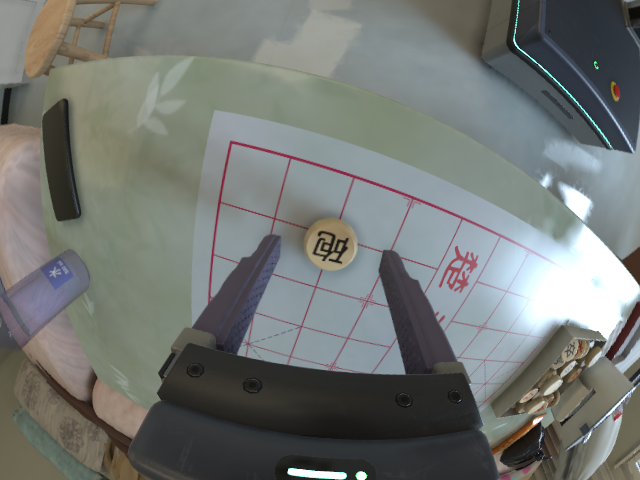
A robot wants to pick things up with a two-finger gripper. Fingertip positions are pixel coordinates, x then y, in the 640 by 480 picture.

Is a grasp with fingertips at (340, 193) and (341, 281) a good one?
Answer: Yes

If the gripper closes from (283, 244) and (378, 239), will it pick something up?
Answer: Yes

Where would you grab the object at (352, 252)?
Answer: [[291, 238], [370, 243]]

